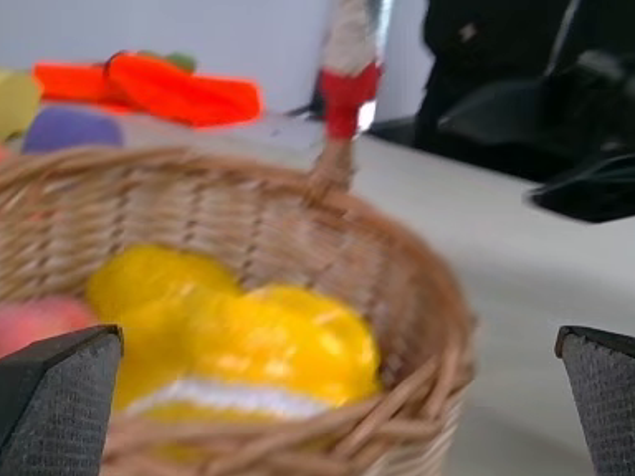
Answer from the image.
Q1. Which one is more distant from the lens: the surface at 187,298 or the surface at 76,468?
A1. The surface at 187,298 is more distant.

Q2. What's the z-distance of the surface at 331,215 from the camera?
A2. The surface at 331,215 sits about 29.8 centimetres away.

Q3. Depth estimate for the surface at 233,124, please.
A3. It's about 79.0 centimetres away.

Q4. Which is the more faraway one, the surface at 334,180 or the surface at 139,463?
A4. The more distant is the surface at 334,180.

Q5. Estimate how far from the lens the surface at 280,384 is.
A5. Around 21.9 centimetres.

